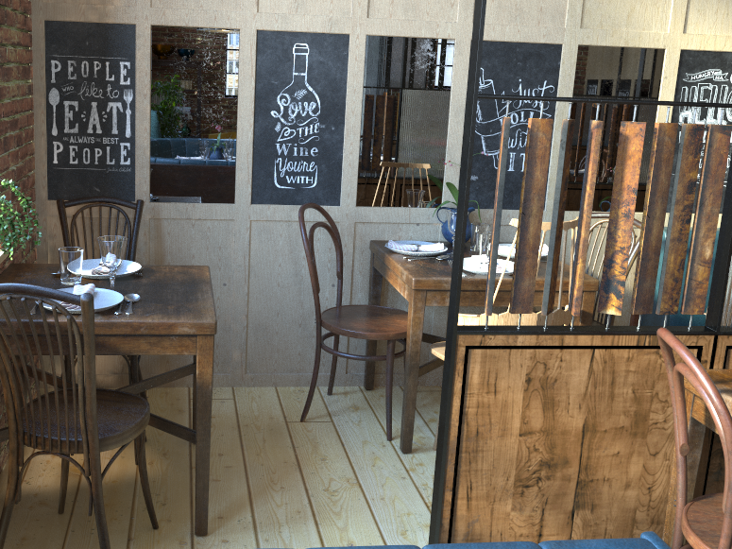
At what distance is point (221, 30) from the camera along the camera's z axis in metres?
3.54

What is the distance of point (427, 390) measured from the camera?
4.08 metres

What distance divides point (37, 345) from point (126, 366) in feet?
5.69

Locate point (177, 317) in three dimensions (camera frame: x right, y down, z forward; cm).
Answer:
(-57, 13, 248)

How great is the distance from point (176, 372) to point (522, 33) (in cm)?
216

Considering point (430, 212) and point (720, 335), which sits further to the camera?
point (430, 212)

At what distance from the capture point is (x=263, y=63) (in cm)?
362

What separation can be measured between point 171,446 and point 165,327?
986mm

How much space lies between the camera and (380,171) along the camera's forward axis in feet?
12.6

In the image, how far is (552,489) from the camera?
92.4 inches

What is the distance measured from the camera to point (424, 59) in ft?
12.4

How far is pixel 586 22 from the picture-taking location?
3886mm

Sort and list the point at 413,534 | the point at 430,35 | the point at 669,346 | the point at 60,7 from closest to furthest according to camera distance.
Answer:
the point at 669,346
the point at 413,534
the point at 60,7
the point at 430,35

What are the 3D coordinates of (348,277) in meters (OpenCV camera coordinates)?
(-0.09, 0.01, 3.92)

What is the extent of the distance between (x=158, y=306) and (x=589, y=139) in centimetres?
136

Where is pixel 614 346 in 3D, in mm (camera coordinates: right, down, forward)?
(650, 188, 2275)

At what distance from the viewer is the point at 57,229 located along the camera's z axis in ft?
11.8

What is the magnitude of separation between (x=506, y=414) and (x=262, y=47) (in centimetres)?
208

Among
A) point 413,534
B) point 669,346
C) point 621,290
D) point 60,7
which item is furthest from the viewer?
point 60,7

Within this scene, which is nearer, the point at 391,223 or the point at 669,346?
the point at 669,346

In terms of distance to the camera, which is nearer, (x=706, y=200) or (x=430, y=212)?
(x=706, y=200)

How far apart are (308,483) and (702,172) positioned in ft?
5.57

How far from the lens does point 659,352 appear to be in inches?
91.1
